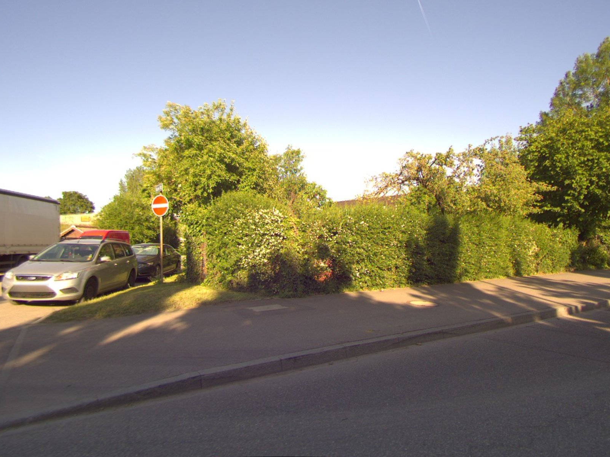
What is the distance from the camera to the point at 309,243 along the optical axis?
9356 millimetres

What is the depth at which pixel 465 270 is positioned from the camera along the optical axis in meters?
12.7

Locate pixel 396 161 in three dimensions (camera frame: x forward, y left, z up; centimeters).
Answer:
(1143, -272, 193)

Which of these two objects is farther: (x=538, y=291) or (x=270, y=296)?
(x=538, y=291)

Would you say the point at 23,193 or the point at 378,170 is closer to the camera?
the point at 378,170

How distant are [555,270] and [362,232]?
9055 mm

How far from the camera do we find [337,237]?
376 inches

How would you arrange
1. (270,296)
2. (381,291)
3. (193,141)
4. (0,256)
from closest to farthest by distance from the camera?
(270,296), (381,291), (193,141), (0,256)

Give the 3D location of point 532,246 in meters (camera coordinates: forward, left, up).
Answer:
(15.16, -8.88, -0.68)

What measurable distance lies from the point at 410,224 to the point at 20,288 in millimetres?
9648

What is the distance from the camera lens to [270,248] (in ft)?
30.1

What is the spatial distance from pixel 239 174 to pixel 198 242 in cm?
330

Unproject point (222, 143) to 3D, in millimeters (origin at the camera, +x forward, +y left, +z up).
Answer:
(12858, 2849, 2820)

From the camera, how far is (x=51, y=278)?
7757mm

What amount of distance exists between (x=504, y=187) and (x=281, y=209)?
934 cm

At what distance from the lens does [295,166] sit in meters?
18.8

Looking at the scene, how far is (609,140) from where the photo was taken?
16227mm

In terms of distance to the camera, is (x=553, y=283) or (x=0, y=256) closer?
(x=553, y=283)

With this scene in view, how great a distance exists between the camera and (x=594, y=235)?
739 inches

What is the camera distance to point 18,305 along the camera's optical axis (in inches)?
314

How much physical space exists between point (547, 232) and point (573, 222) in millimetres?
3319

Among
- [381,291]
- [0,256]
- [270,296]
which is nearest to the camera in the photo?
[270,296]

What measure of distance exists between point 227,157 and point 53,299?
21.2 feet
